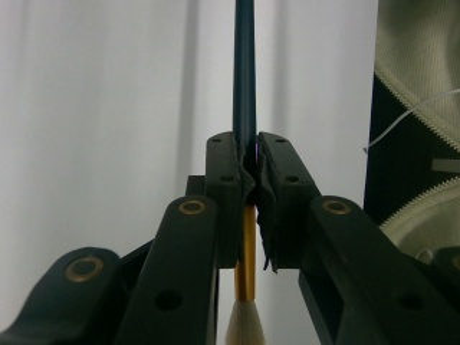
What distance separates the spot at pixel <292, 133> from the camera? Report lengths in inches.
It's 6.9 inches away.
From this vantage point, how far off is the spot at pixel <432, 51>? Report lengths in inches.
I'd estimate 8.6 inches.
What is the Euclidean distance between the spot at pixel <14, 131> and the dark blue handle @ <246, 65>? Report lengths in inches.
Approximately 5.1 inches.
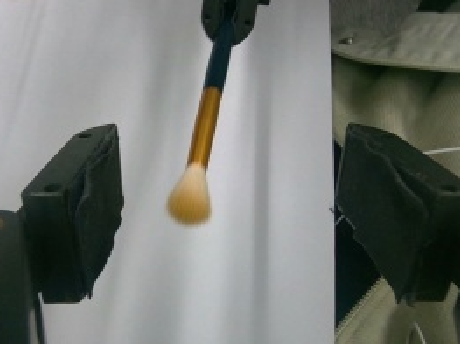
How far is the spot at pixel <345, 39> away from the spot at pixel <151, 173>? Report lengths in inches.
Estimated: 7.9 inches.
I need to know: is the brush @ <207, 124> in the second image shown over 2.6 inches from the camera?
Yes.
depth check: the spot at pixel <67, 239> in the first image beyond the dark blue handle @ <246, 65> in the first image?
Yes.
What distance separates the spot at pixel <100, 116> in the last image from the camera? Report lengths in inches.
Maybe 8.6 inches.
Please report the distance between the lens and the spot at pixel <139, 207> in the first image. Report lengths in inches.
Estimated at 6.5 inches.
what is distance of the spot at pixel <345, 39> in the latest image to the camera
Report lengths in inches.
Around 12.3 inches.
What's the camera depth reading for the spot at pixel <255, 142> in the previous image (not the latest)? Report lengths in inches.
I'd say 3.8 inches.
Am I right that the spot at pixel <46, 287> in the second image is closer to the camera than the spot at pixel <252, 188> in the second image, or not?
Yes.
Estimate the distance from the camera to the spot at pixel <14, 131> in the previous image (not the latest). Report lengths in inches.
Approximately 6.2 inches.
